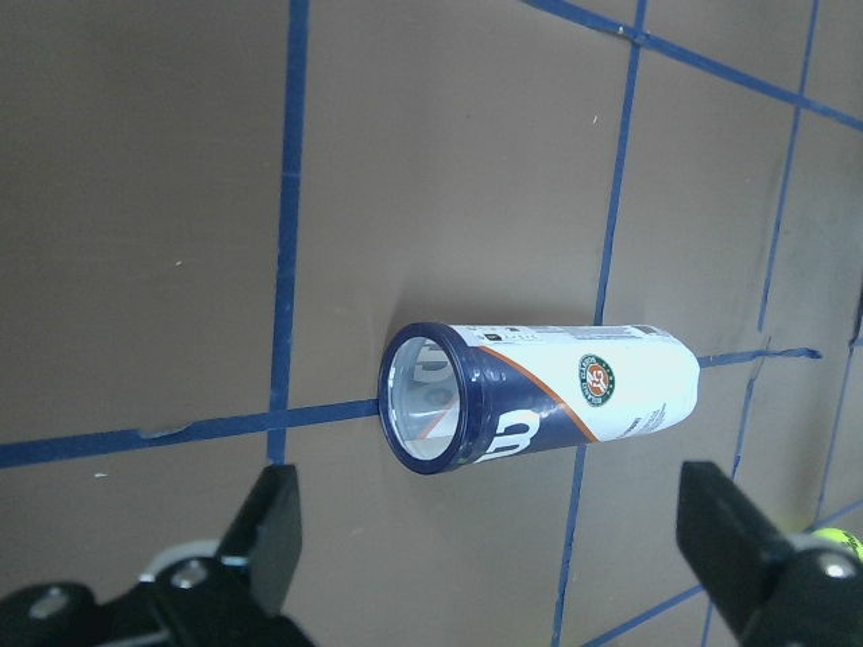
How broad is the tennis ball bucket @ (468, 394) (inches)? 2.7
